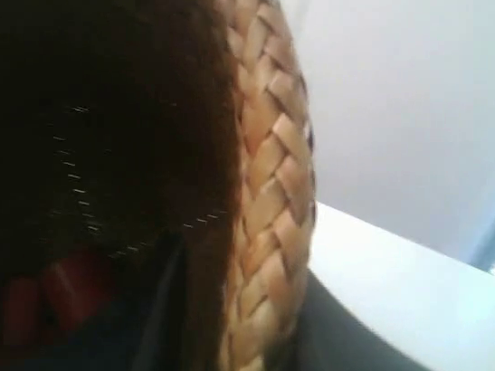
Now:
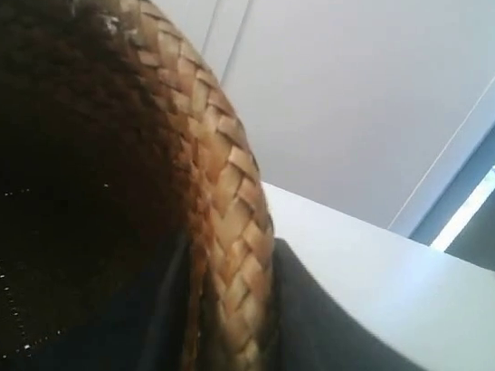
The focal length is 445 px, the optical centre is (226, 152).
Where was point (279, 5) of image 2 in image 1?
[324, 10]
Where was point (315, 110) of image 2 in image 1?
[357, 111]
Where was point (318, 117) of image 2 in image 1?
[359, 118]
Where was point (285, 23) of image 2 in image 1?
[329, 27]
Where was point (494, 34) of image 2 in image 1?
out of view
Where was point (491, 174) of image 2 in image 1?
out of view
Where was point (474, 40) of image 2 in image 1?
out of view
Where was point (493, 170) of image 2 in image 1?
out of view
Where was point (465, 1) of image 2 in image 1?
out of view
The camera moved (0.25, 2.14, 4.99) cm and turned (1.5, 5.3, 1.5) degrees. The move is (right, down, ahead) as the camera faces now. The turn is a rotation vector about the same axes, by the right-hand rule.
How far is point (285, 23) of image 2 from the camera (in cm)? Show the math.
Same point in image 1: (329, 27)
Lens distortion: small
With the camera's turn undone = (329, 27) rotated by (-1.5, -5.3, -1.5) degrees = (283, 39)
Shift in y = 39 - 23 = 16 px
Pixels from centre = 39 - 152 = -113 px
Depth = (focal length * move down - pixels from centre * move ahead) / shift = (445 * 2.14 - (-113) * 4.99) / 16 = (952.3 - (-563.87)) / 16 = 1516.17 / 16 = 94.8 cm
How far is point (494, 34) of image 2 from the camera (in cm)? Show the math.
Same point in image 1: out of view, so can't triangulate
Estimated depth ≈ 87.5 cm
